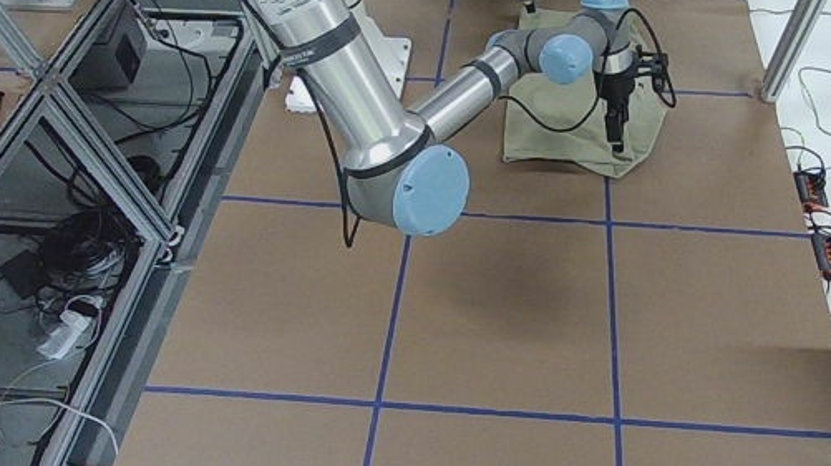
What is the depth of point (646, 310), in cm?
112.5
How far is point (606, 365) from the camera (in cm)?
106.4
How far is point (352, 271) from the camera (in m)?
1.172
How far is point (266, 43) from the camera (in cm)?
139.0
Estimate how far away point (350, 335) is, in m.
1.096
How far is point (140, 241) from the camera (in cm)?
205.1
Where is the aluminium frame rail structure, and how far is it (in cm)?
(90, 166), 176.1 cm
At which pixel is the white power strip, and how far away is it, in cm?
(62, 339), 185.7 cm
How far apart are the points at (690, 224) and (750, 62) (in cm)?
55.3
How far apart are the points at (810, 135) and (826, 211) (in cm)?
25.2
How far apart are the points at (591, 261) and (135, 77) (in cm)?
223.8
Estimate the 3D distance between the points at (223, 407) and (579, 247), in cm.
69.9
